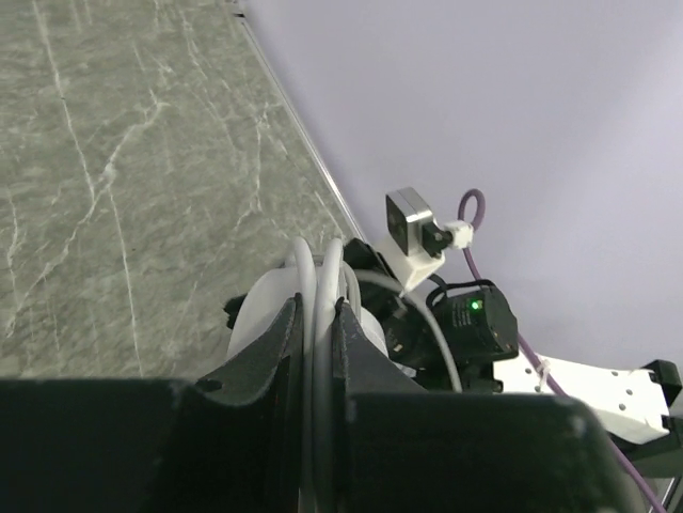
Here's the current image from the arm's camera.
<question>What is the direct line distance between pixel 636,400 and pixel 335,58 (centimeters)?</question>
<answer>69.5 cm.</answer>
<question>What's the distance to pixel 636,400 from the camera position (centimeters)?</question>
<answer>41.4 cm.</answer>
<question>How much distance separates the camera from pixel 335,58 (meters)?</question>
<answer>0.769 m.</answer>
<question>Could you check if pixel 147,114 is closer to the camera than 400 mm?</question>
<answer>No.</answer>
